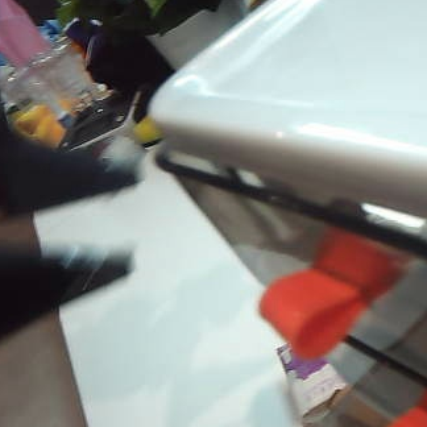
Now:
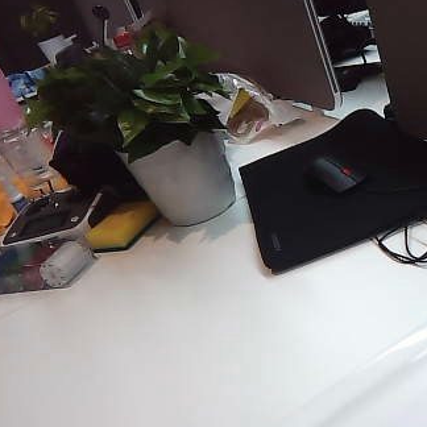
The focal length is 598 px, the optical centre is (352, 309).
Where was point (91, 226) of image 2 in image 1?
[136, 121]
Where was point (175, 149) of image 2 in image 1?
[202, 20]
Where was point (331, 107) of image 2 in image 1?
out of view
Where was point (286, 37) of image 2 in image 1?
out of view
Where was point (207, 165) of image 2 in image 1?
hidden
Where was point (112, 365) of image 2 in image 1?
[179, 227]
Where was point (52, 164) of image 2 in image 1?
[90, 69]
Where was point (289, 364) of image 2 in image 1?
hidden
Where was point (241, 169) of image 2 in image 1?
hidden
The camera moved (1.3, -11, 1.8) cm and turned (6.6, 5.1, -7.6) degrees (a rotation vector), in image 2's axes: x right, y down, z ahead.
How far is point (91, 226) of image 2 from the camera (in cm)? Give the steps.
Match in image 1: (136, 121)
Lens distortion: small
Corrected for the turn = (136, 121) rotated by (-6.6, -5.1, 7.6) degrees = (105, 159)
Disparity in y = 159 − 226 = -67 px
Pixels from centre = 159 − 309 = -150 px
Depth = (focal length × move down − pixels from centre × move ahead) / disparity = (598 × (-11) − (-150) × 1.8) / (-67) = (-6578 − (-270)) / (-67) = -6308 / (-67) = 94.1 cm
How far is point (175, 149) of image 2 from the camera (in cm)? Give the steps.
Match in image 1: (202, 20)
Lens distortion: small
Corrected for the turn = (202, 20) rotated by (-6.6, -5.1, 7.6) degrees = (188, 75)
Disparity in y = 75 − 149 = -74 px
Pixels from centre = 75 − 309 = -234 px
Depth = (focal length × move down − pixels from centre × move ahead) / disparity = (598 × (-11) − (-234) × 1.8) / (-74) = (-6578 − (-421.2)) / (-74) = -6156.8 / (-74) = 83.2 cm
